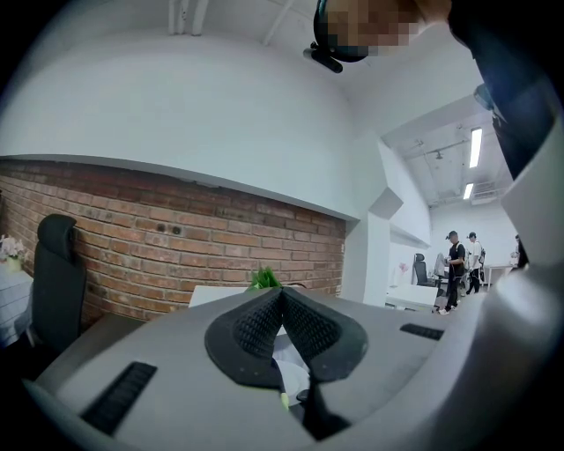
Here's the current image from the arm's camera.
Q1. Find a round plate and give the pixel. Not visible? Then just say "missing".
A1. missing

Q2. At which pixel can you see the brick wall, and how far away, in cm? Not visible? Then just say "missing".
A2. x=175, y=230, 47.0 centimeters

